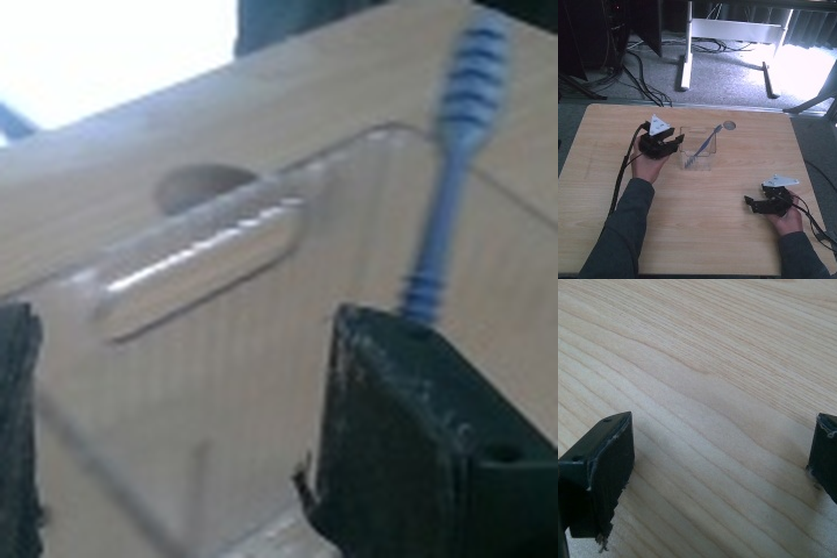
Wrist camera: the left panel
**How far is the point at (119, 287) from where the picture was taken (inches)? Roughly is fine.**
I'd estimate 7 inches.

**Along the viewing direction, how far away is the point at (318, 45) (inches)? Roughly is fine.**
It's about 20 inches away.

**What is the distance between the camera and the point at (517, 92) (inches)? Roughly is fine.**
The point at (517, 92) sits about 19 inches away.

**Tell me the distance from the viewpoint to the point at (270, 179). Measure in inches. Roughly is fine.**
Roughly 8 inches from the viewpoint.

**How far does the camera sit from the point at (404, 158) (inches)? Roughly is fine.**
9 inches.

